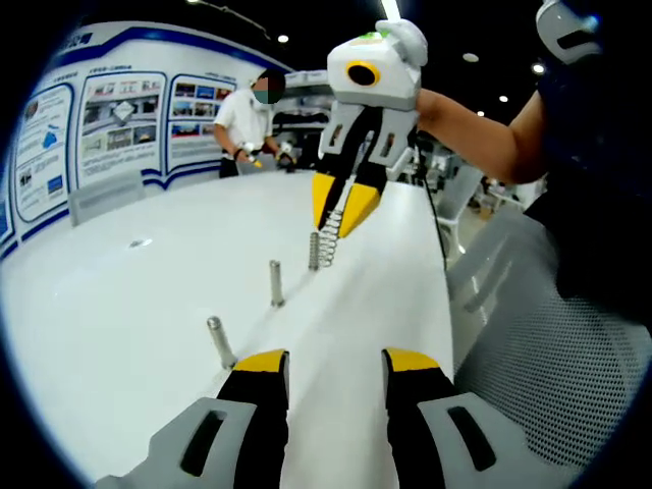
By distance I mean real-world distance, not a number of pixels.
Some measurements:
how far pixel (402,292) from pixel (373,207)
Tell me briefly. Straight line: 0.168 meters.
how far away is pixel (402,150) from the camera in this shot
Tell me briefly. Somewhere near 0.156 meters.
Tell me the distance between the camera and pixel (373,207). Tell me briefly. 0.173 meters, roughly.
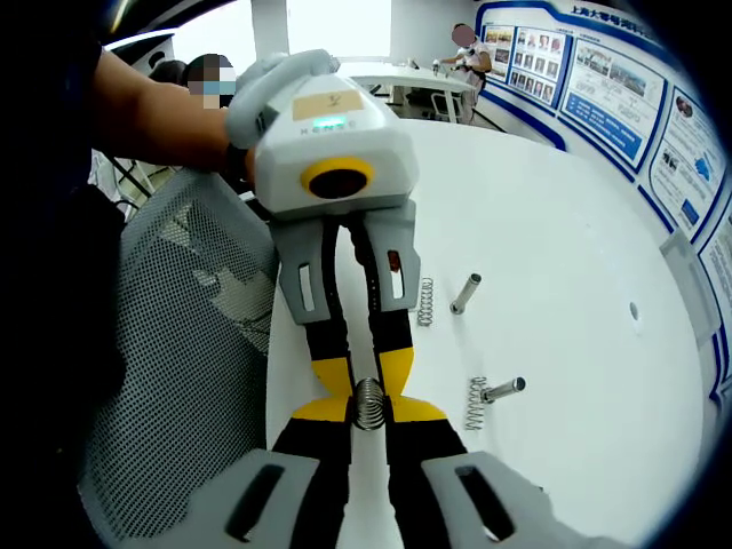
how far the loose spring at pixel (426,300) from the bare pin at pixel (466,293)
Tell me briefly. Straight line: 0.050 meters.
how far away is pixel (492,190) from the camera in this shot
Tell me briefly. Somewhere near 0.384 meters.
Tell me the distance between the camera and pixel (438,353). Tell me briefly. 0.221 meters, roughly.
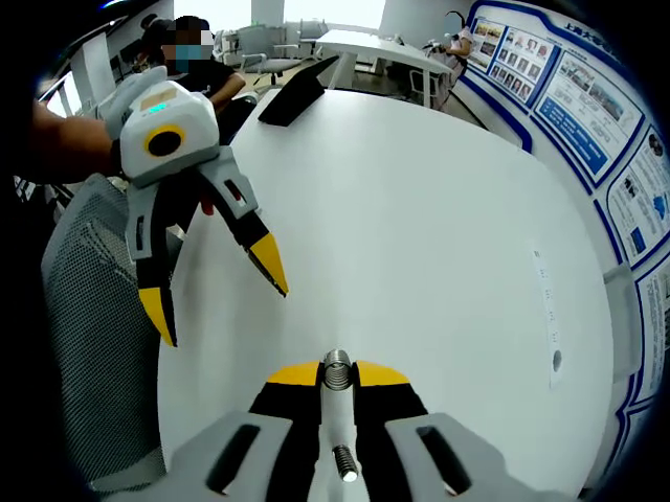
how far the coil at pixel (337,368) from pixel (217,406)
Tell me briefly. Straight line: 0.157 meters.
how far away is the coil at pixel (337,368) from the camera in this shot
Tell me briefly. Somewhere near 0.113 meters.
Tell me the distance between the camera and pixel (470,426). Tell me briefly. 0.171 meters, roughly.
